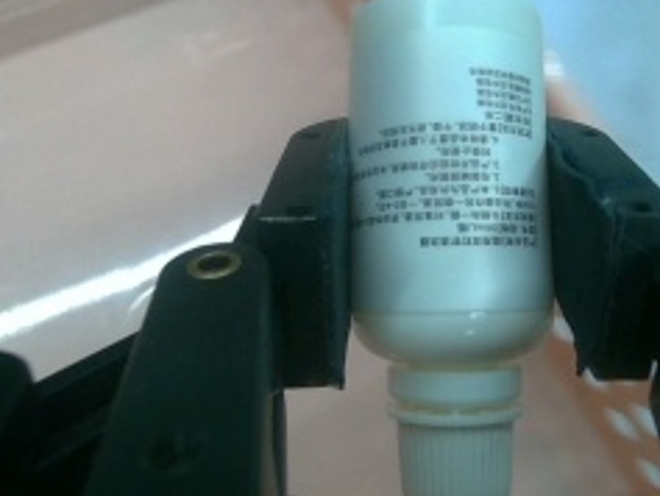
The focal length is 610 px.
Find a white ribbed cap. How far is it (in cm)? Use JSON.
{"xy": [455, 408], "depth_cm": 9.1}
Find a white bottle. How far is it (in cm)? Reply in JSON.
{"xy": [449, 246], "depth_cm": 9.1}
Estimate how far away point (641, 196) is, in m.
0.086
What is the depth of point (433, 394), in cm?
9.1
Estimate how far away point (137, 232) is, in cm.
19.0
